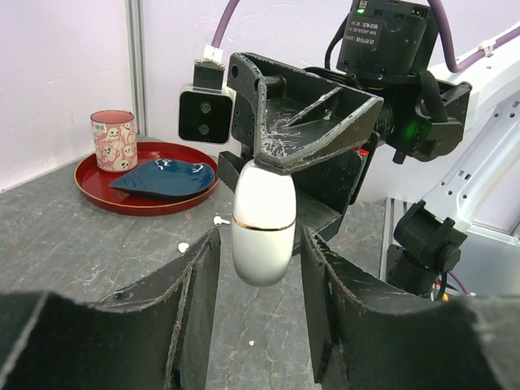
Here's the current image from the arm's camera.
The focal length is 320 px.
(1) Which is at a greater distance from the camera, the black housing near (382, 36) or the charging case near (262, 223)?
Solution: the black housing
